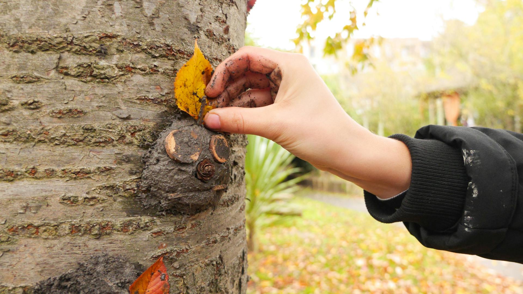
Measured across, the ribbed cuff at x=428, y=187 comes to 7.9 cm.
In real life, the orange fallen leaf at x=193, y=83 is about 5.3 cm long.
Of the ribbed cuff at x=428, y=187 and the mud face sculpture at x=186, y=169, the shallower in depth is the mud face sculpture.
